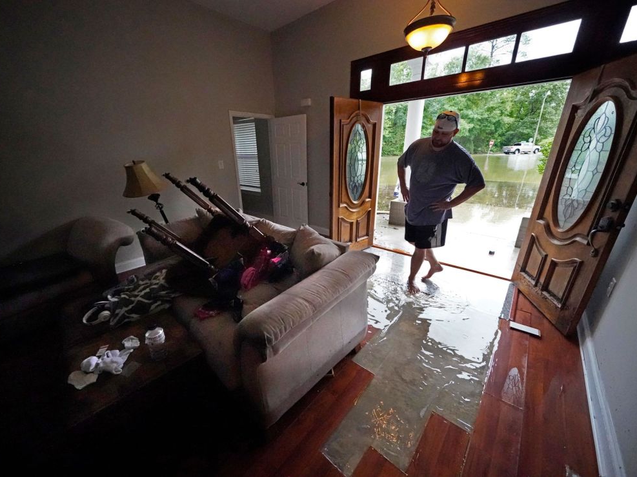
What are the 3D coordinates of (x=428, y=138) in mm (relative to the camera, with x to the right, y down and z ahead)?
(929, -859, 2117)

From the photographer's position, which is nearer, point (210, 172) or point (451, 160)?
point (451, 160)

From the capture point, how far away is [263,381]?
1036 millimetres

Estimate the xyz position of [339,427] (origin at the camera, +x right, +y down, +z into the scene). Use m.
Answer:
(0.10, 0.97, 1.25)

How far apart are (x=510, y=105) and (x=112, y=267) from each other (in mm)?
8630

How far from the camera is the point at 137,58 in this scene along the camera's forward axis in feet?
8.33

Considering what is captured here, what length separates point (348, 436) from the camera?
1.21m

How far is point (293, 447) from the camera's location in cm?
116

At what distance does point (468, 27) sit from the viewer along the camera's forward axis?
2.21m

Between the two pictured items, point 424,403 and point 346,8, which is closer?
point 424,403

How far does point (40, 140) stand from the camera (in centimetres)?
215

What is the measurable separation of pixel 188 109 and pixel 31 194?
1.84 meters

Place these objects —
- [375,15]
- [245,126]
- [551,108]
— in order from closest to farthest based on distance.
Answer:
1. [375,15]
2. [245,126]
3. [551,108]

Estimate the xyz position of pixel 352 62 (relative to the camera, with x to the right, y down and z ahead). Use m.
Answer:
(0.39, -2.14, 2.95)

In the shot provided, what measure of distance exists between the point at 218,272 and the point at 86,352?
73 cm

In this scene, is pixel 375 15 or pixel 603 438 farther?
pixel 375 15

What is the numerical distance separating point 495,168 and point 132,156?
764cm

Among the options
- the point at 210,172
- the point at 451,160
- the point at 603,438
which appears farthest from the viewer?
the point at 210,172

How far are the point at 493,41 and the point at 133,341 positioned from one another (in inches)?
135

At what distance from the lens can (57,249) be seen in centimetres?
239

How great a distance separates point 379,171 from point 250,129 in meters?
2.73

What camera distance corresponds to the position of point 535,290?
7.20 feet

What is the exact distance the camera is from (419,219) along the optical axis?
2226 mm
